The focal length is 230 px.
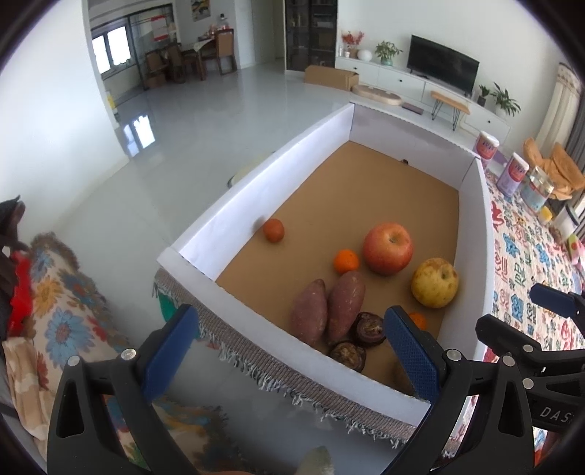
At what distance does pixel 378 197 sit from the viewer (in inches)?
14.22

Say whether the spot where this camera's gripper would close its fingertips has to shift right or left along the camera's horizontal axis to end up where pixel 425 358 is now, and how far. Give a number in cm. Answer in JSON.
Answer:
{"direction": "right", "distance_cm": 5.0}

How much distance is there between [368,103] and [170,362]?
2.63m

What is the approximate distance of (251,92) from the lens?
7.251 feet

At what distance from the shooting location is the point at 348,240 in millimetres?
308

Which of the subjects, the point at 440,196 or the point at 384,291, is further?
the point at 440,196

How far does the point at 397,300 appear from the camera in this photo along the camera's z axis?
0.25 m

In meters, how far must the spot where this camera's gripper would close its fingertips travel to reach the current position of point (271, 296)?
0.14

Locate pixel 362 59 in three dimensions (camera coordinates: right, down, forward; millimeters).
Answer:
(916, -2298, 2032)

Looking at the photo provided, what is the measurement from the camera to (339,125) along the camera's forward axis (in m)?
0.39

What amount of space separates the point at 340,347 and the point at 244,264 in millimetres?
156

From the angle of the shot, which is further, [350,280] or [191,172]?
[191,172]

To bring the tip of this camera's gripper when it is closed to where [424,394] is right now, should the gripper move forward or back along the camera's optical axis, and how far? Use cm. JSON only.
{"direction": "back", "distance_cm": 7.2}

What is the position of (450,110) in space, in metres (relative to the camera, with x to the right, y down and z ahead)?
(1.861, -1.526, 1.781)

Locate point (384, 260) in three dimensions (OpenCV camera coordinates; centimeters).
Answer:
(11.0, 2.1, 24.5)

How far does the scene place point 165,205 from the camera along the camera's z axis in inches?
45.42

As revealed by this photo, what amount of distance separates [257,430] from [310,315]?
2.050ft

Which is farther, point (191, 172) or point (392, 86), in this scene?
point (392, 86)

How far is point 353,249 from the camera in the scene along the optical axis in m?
0.30

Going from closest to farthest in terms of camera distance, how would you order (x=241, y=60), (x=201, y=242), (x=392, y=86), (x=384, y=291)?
(x=201, y=242), (x=384, y=291), (x=392, y=86), (x=241, y=60)

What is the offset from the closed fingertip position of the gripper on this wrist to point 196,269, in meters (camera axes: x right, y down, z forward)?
(-0.076, -0.012, 0.043)

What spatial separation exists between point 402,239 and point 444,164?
11.01 inches

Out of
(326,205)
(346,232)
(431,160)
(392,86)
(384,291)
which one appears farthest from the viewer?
(392,86)

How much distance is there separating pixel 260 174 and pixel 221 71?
4.09 metres

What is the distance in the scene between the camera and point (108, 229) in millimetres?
1056

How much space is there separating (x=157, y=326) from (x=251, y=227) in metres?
0.78

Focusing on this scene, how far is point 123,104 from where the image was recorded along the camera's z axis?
2.77 m
